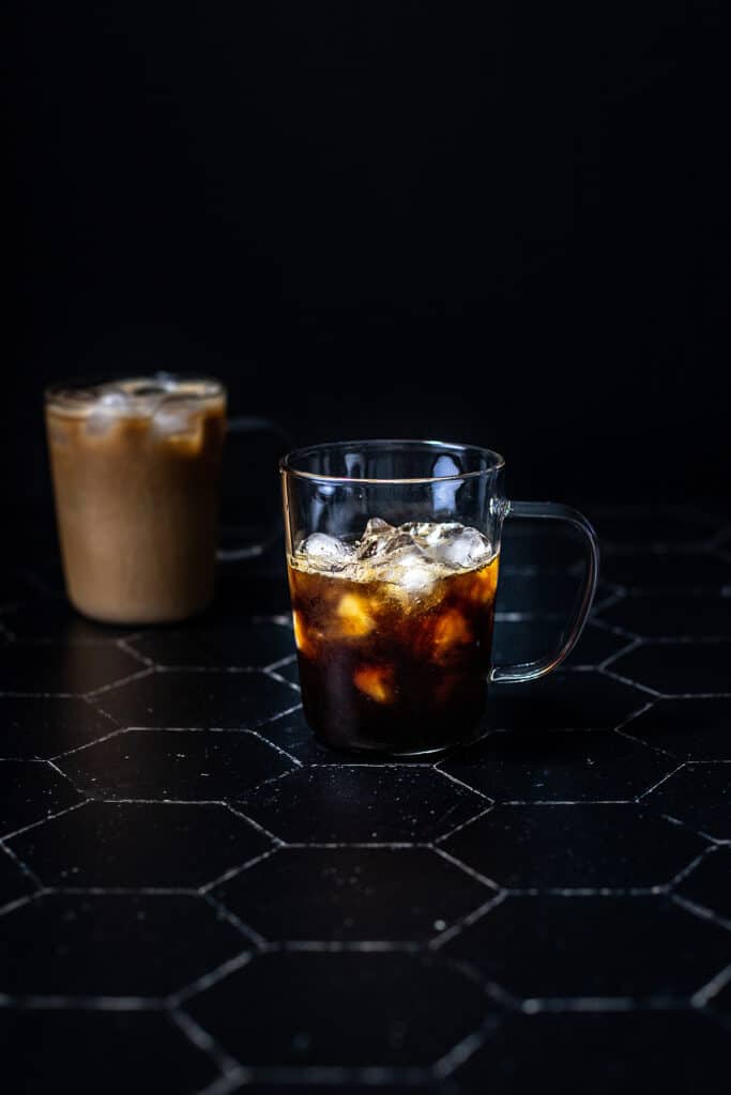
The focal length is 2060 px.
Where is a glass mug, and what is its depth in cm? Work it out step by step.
Pixel: (405, 589)
Edge pixels: (402, 443), (407, 754)
Size in pixels = sqrt((407 - 402)^2 + (754 - 443)^2) = 311 px
True size ≈ 11.4 cm
Distance = focal length * true size / size in pixels = 2060 * 11.4 / 311 = 75.5 cm
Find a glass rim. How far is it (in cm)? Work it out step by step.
Pixel: (384, 444)
Edge pixels: (279, 463), (503, 459)
Size in pixels = sqrt((503 - 279)^2 + (463 - 459)^2) = 224 px
True size ≈ 8.3 cm
Distance = focal length * true size / size in pixels = 2060 * 8.3 / 224 = 76.3 cm
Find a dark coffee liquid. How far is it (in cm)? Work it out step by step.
Pixel: (393, 654)
Edge pixels: (299, 650), (489, 659)
Size in pixels = sqrt((489 - 299)^2 + (659 - 650)^2) = 190 px
True size ≈ 6.9 cm
Distance = focal length * true size / size in pixels = 2060 * 6.9 / 190 = 74.8 cm
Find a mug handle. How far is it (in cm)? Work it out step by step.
Pixel: (581, 596)
Edge pixels: (544, 675), (567, 506)
Size in pixels = sqrt((567 - 544)^2 + (675 - 506)^2) = 171 px
True size ≈ 6.3 cm
Distance = focal length * true size / size in pixels = 2060 * 6.3 / 171 = 75.9 cm
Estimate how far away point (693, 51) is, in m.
1.183
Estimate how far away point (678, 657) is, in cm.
87.9
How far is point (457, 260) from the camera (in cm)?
121.8
